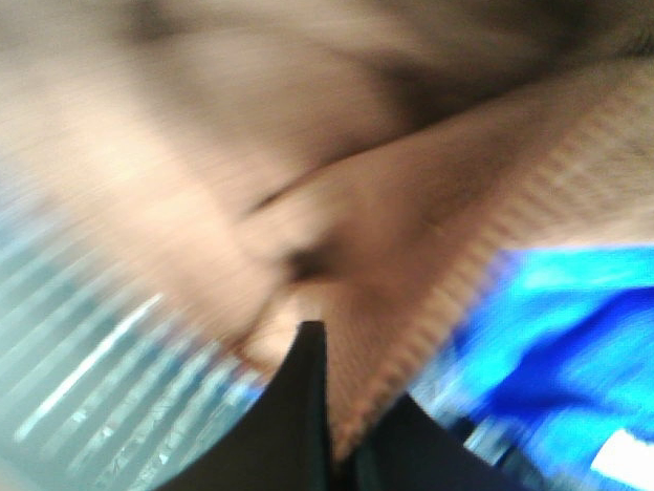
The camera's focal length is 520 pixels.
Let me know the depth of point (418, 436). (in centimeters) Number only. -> 7.4
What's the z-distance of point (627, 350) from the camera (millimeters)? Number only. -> 174
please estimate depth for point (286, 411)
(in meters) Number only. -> 0.080
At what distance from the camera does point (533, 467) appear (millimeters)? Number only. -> 224
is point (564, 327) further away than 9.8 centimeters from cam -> Yes
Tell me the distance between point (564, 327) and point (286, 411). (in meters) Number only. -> 0.139
